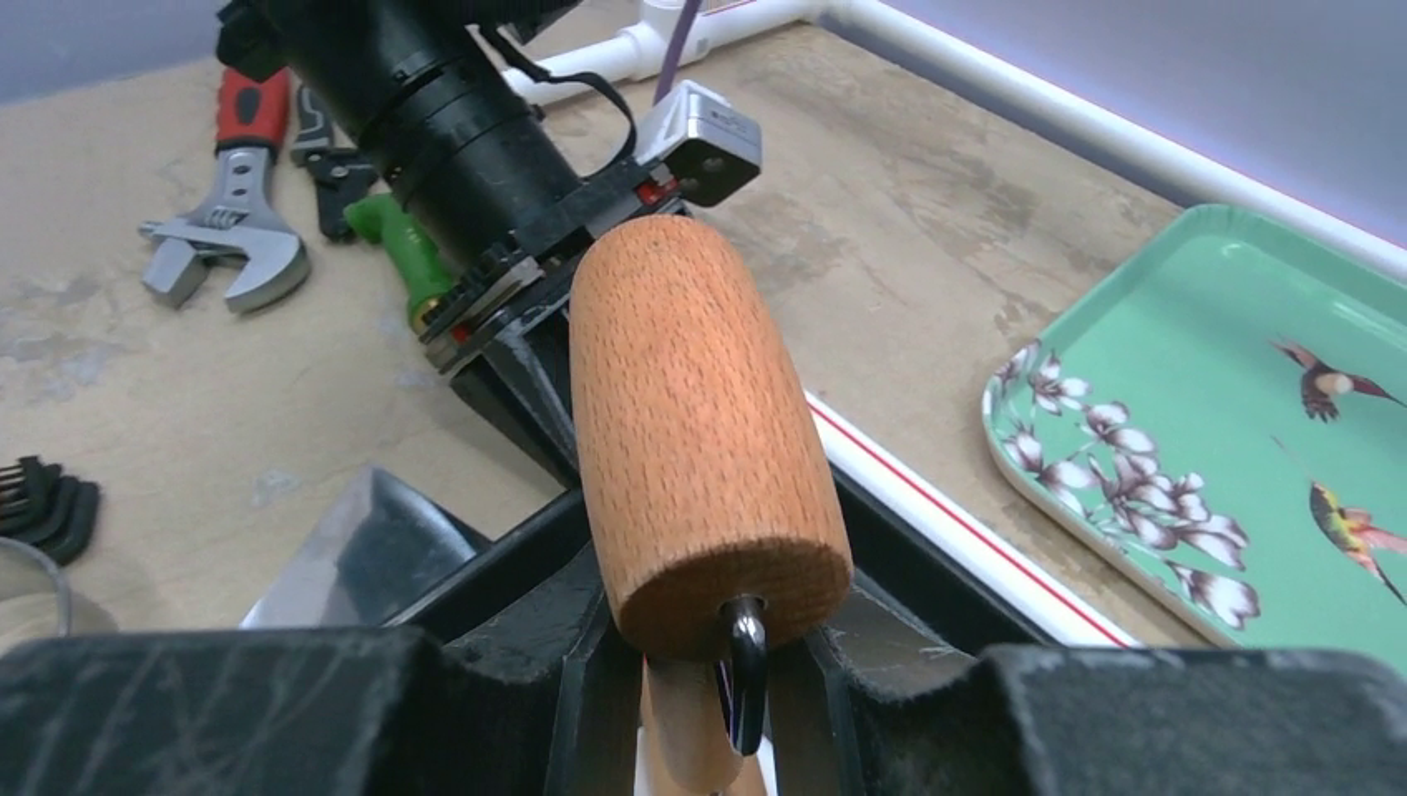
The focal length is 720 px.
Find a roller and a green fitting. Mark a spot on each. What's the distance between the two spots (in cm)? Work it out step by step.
Roller: at (705, 471), depth ≈ 7.7 cm
Green fitting: at (384, 224), depth ≈ 34.1 cm
Gap across the image ≈ 18.3 cm
Depth gap = 34.1 - 7.7 = 26.4 cm
Distance = sqrt(gap across the image^2 + depth gap^2) = sqrt(18.3^2 + 26.4^2) = 32.1 cm
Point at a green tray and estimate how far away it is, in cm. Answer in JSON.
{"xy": [1208, 455], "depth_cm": 32.8}
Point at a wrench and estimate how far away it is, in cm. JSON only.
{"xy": [231, 228], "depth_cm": 33.9}
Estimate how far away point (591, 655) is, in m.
0.07
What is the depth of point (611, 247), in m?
0.10
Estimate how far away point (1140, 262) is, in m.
0.40
